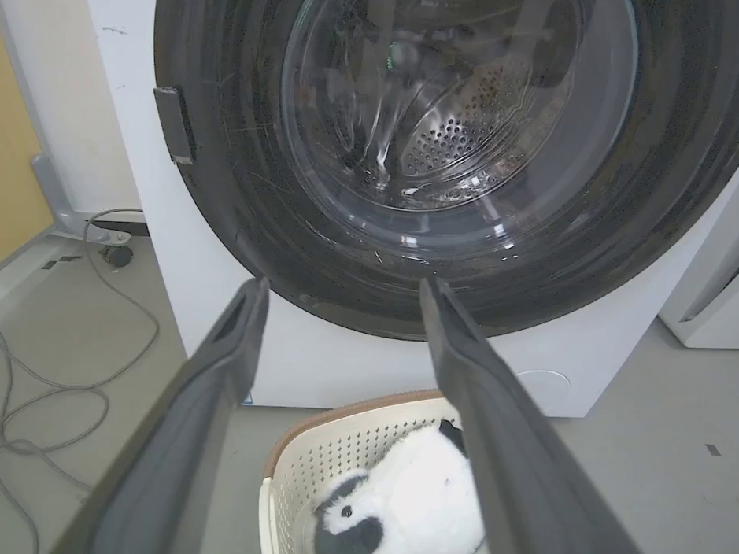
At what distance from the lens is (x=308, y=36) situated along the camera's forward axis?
317mm

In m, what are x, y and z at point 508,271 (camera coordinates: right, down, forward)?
(0.144, -0.006, 0.410)

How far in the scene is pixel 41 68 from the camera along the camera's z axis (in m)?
0.764

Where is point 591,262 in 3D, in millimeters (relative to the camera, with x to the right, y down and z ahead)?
(221, -14, 392)

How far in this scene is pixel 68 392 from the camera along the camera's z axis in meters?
0.638

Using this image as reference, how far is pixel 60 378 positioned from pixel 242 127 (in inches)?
25.09

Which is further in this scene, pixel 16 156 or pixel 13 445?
pixel 16 156

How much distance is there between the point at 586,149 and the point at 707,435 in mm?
592

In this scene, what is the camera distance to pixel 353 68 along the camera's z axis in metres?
0.347

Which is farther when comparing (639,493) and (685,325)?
(685,325)

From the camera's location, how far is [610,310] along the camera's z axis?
0.482 metres

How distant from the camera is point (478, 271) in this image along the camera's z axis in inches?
16.40

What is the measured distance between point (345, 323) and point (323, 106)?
0.229m

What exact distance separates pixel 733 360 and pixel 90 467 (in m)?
1.180

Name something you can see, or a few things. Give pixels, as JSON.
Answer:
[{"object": "clear glass bowl", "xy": [457, 112]}]

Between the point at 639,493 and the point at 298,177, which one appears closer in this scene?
the point at 298,177

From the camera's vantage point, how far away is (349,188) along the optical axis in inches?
16.30

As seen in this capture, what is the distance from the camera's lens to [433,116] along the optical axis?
1.259 ft
